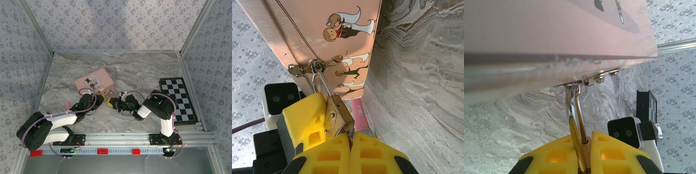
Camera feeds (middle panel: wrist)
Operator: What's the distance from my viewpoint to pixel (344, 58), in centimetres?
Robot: In camera coordinates, pixel (344, 58) has a depth of 13.9 centimetres.
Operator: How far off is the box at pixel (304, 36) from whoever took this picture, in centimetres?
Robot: The box at pixel (304, 36) has a depth from the camera of 10.8 centimetres.
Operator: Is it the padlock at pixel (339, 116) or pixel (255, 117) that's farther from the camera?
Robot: For the padlock at pixel (339, 116) versus pixel (255, 117), the deeper object is pixel (255, 117).
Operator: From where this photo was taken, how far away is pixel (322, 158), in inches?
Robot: Seen from the camera, pixel (322, 158) lies at a depth of 2.8 inches.
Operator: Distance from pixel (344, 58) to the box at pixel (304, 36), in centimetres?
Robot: A string stretched from the box at pixel (304, 36) to pixel (344, 58) would measure 4.4 centimetres.
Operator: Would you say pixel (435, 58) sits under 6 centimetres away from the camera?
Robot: No
